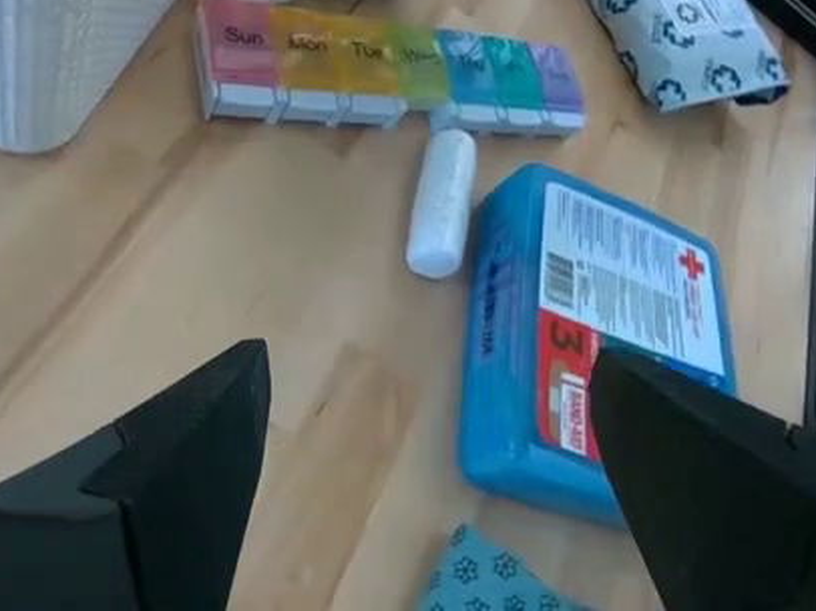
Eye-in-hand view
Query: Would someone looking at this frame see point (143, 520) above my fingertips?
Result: no
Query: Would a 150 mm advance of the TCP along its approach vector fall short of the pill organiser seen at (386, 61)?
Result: yes
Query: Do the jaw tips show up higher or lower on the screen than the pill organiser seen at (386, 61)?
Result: lower
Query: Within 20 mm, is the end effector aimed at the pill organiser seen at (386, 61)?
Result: no
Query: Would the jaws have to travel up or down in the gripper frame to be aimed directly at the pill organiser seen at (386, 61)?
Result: up
